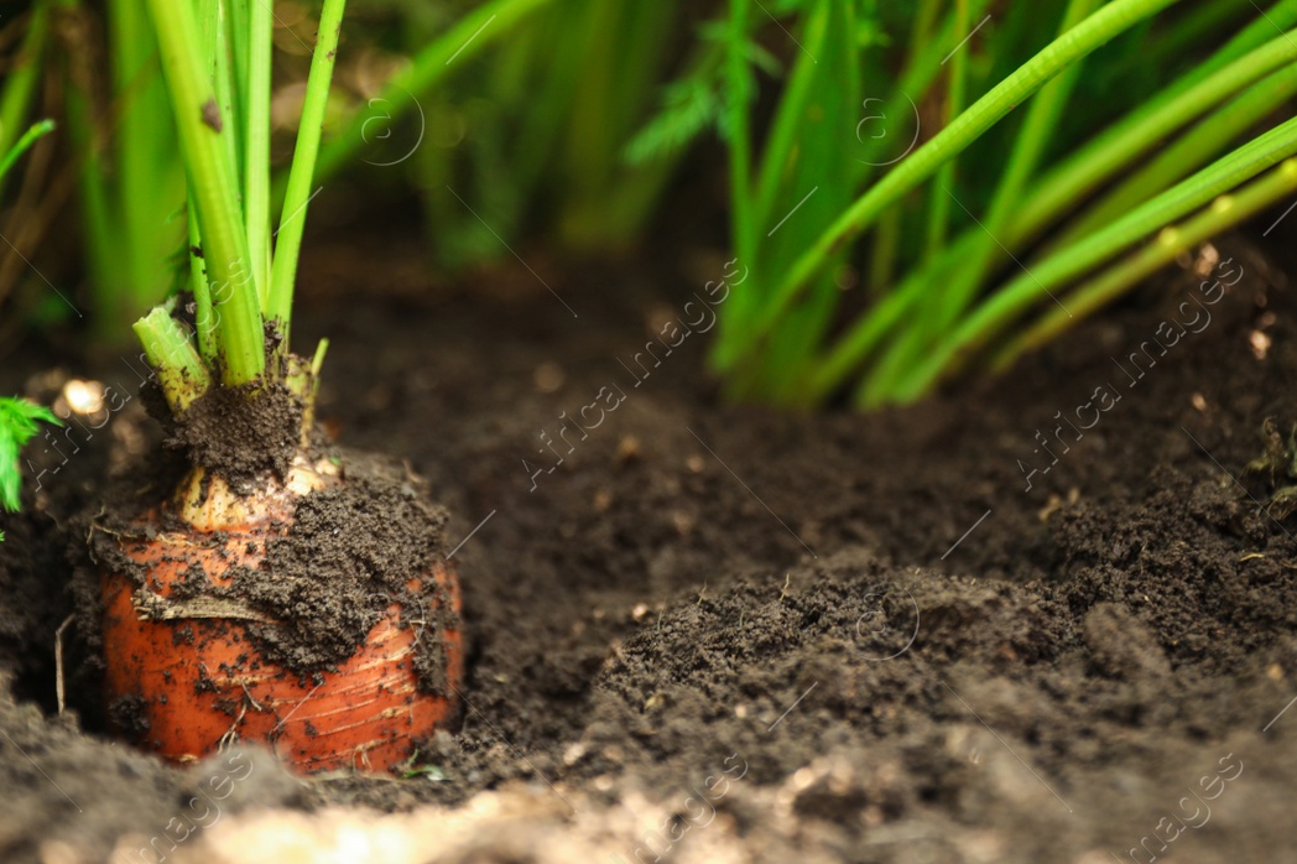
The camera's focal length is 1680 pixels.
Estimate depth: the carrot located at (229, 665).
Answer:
18.4 centimetres.
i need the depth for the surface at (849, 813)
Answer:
15.9 centimetres.
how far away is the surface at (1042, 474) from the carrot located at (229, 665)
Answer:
10.5 centimetres.
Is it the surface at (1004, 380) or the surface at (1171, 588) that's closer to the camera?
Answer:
The surface at (1171, 588).
